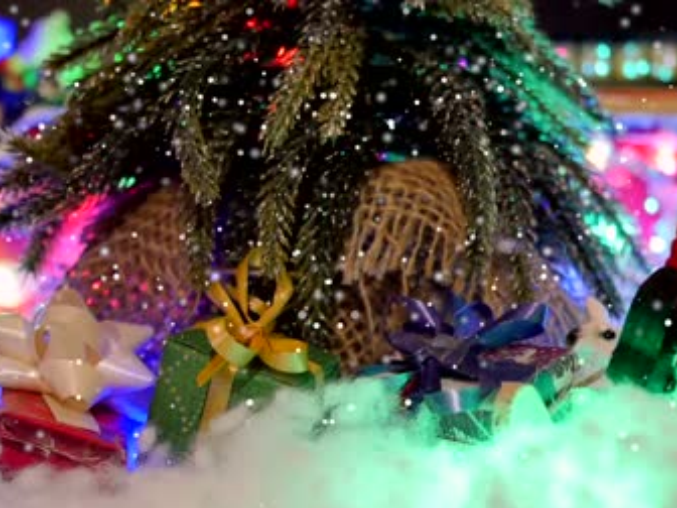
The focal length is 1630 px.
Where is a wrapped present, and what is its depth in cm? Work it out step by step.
Pixel: (472, 361)
Endpoints: (369, 371), (573, 357)
Size in the image = √((573 − 369)² + (371 − 357)²) = 204 px
Physical size ≈ 7.9 cm
Depth = focal length × physical size ÷ size in the image = 1630 × 7.9 ÷ 204 = 63.1 cm
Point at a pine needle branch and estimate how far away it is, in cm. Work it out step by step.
Pixel: (281, 202)
Endpoints: (268, 275), (297, 132)
Size in the image = √((297 − 268)² + (275 − 132)²) = 146 px
Physical size ≈ 6.2 cm
Depth = focal length × physical size ÷ size in the image = 1630 × 6.2 ÷ 146 = 69.2 cm
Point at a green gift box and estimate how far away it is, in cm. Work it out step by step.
Pixel: (194, 398)
Endpoints: (152, 402), (337, 359)
Size in the image = √((337 − 152)² + (402 − 359)²) = 190 px
Physical size ≈ 7.9 cm
Depth = focal length × physical size ÷ size in the image = 1630 × 7.9 ÷ 190 = 67.8 cm
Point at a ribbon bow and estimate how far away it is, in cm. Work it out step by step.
Pixel: (248, 337)
Endpoints: (204, 430), (258, 250)
Size in the image = √((258 − 204)² + (430 − 250)²) = 188 px
Physical size ≈ 7.8 cm
Depth = focal length × physical size ÷ size in the image = 1630 × 7.8 ÷ 188 = 67.6 cm
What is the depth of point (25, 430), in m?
0.67
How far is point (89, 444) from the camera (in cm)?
66.0
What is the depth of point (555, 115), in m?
0.75
